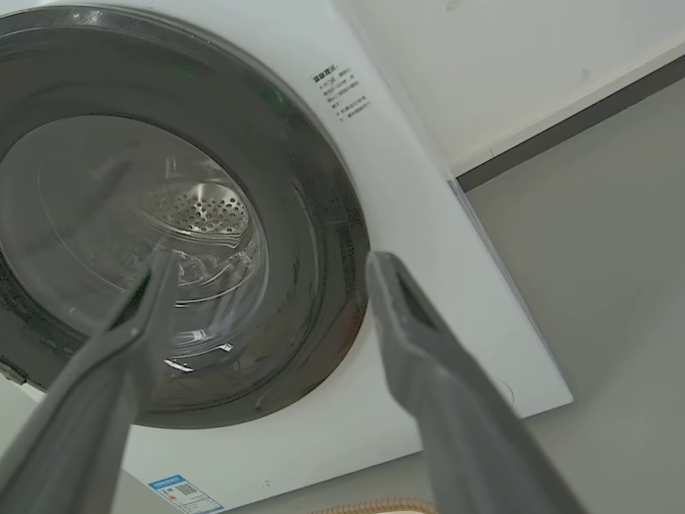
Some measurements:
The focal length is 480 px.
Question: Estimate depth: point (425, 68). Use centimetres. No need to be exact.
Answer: 98

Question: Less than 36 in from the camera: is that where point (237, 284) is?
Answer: yes

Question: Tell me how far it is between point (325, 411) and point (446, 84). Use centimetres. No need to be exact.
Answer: 70

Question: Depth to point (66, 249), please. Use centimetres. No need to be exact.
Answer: 54

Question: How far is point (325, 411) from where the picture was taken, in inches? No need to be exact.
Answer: 25

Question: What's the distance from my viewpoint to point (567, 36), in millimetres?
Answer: 960

